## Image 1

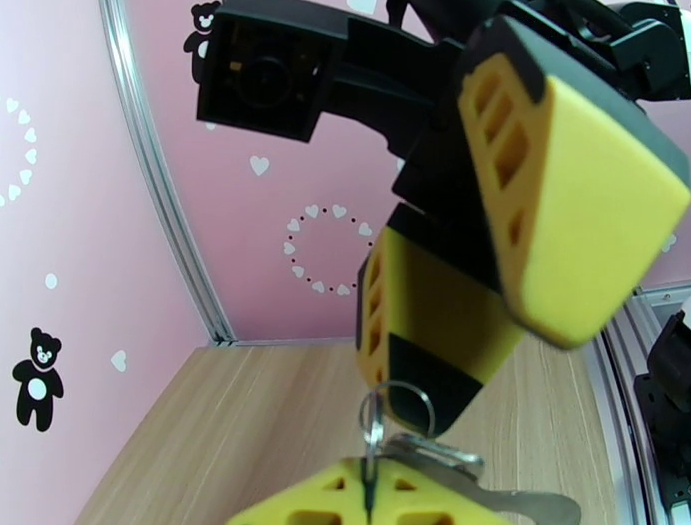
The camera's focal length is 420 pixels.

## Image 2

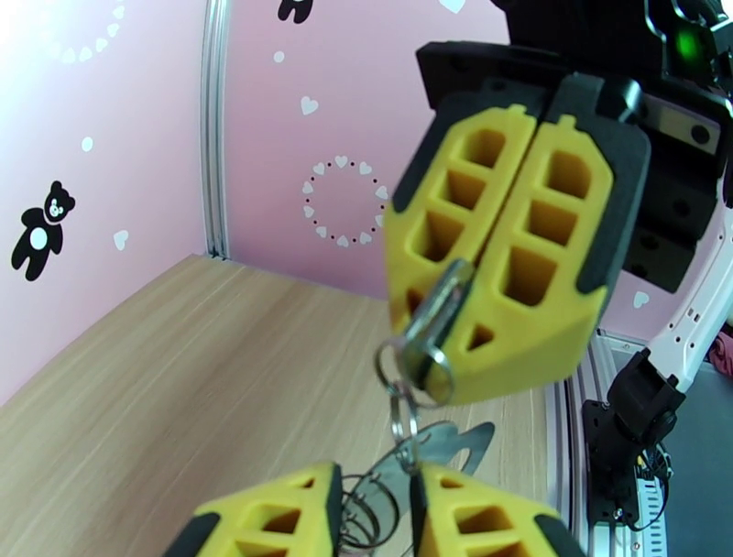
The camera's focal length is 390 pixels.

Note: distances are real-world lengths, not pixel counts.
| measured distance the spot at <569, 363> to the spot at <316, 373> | 43.8 cm |
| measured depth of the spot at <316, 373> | 48.5 cm |
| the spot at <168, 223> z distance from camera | 66.3 cm |
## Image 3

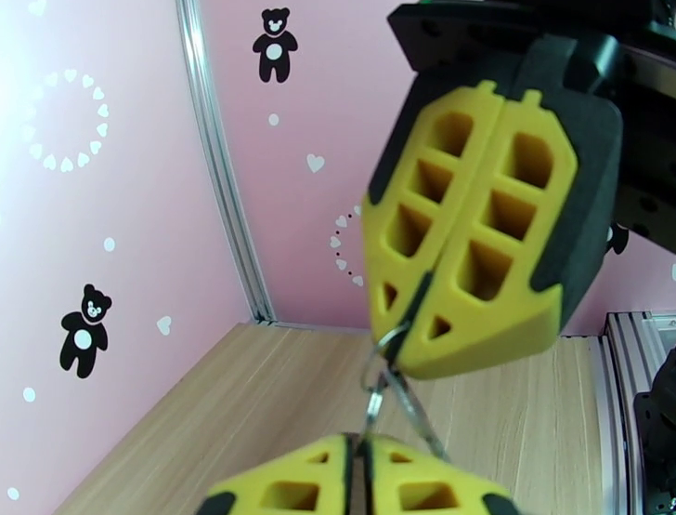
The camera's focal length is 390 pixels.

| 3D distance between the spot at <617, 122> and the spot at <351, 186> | 64.3 cm |
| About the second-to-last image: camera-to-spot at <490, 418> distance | 43.7 cm |
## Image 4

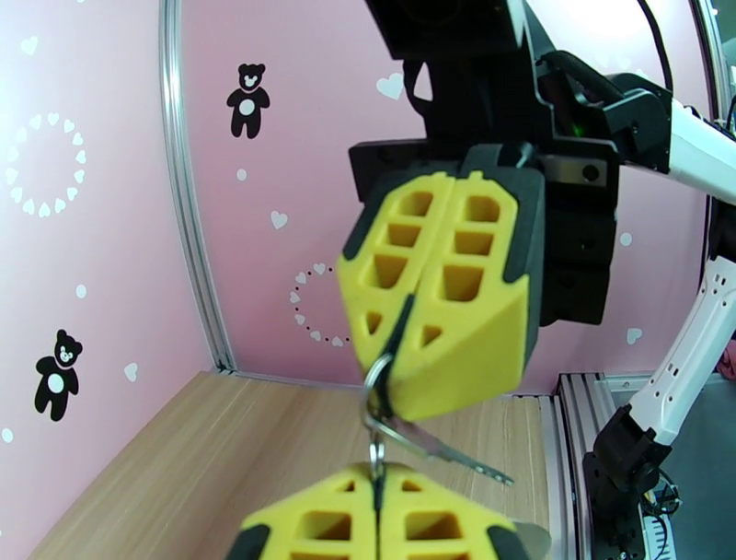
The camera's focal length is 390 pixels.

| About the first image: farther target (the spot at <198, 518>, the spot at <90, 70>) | The spot at <90, 70> |
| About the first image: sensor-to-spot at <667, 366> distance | 29.8 cm |
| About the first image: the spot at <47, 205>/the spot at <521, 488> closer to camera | The spot at <521, 488> |
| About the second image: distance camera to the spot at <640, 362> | 32.2 cm |
